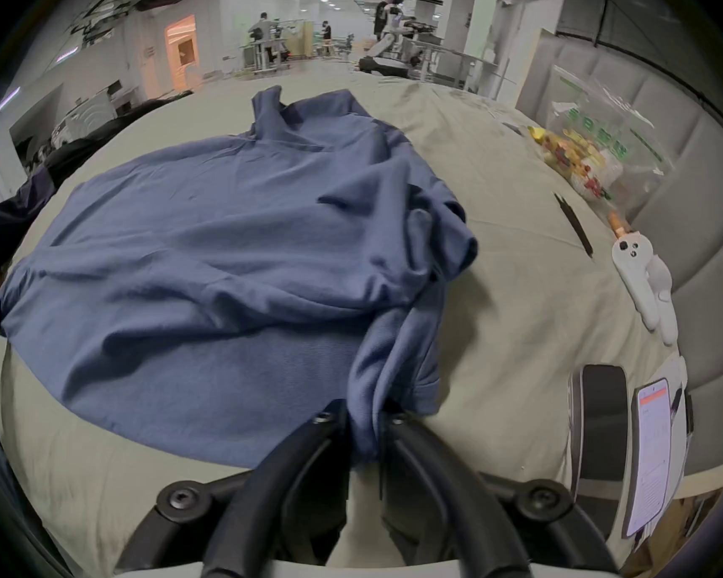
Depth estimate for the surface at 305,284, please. 12.3 centimeters from the camera.
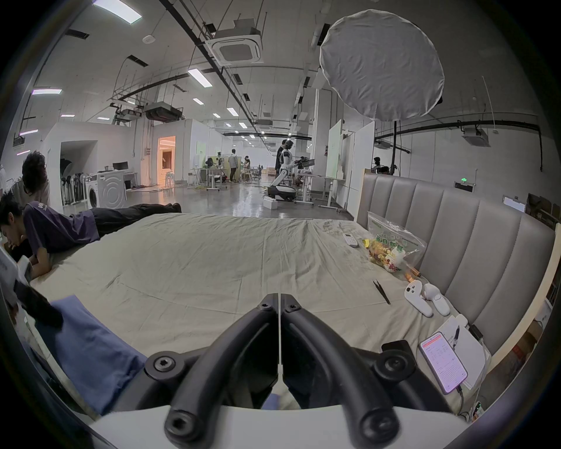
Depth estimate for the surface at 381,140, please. 741.7 centimeters from the camera.
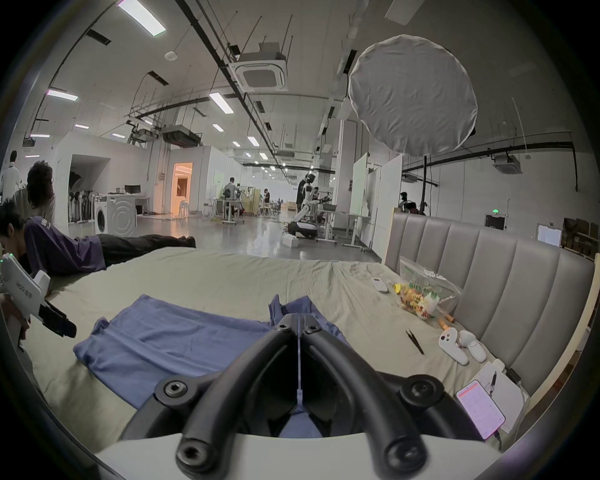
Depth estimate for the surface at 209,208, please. 631.5 centimeters from the camera.
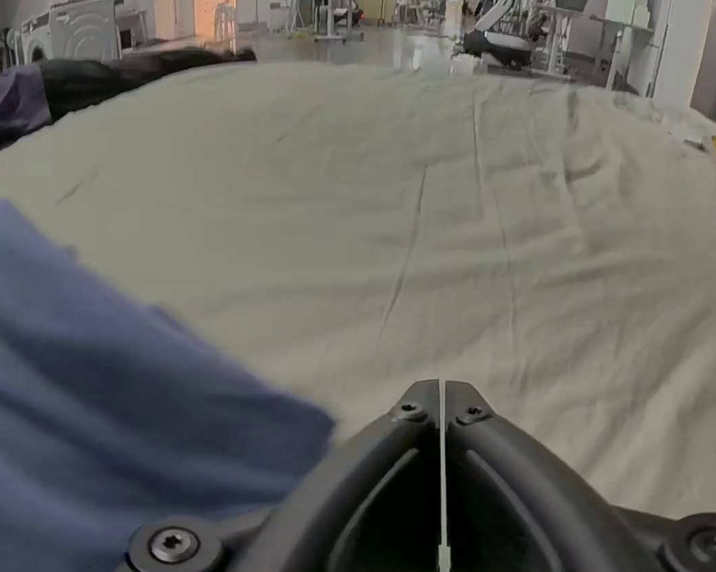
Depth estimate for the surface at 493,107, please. 59.2 centimeters from the camera.
